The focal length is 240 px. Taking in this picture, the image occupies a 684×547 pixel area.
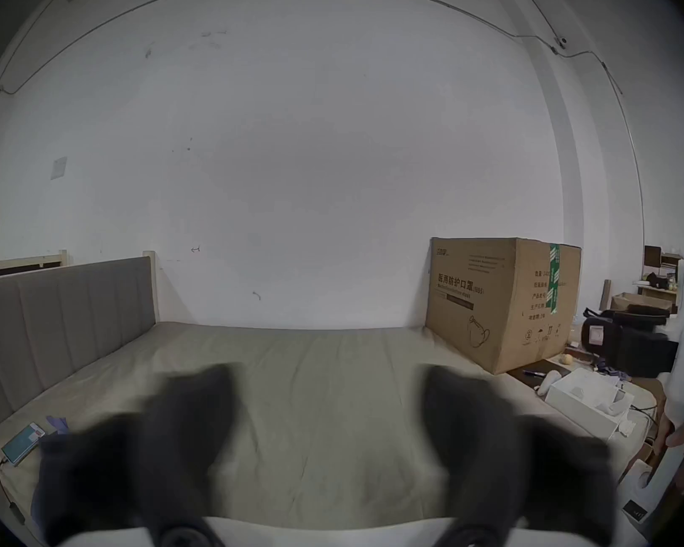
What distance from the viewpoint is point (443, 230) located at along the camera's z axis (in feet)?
4.187

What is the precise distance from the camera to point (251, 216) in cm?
111.2

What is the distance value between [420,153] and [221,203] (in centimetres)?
111.5

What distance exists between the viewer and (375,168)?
1176 millimetres

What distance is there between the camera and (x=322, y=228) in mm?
1177

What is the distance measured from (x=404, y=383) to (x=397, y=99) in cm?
143.5

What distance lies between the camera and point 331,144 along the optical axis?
3.688 ft

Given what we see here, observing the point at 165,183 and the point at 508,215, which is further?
the point at 508,215

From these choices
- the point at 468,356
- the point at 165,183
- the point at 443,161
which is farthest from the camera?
the point at 443,161

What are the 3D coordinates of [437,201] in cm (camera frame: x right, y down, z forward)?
(54.5, -40.2, 124.8)

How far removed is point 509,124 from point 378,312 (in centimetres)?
163.9

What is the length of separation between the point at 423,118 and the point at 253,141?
3.201 feet

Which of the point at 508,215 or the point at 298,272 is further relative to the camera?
the point at 508,215

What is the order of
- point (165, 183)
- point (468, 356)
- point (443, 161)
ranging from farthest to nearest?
point (443, 161)
point (165, 183)
point (468, 356)

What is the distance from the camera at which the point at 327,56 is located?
3.394 ft

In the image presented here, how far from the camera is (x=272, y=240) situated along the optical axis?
1145 millimetres

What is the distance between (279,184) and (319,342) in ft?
2.566

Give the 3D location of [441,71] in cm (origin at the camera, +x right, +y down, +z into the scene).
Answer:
(69.1, -133.5, 113.1)

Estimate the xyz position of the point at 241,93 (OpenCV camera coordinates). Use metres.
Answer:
(-0.548, -0.999, 0.998)

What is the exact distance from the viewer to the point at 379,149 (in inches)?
45.86

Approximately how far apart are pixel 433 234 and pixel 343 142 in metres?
0.702

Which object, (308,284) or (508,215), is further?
(508,215)

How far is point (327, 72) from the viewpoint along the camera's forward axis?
41.47 inches
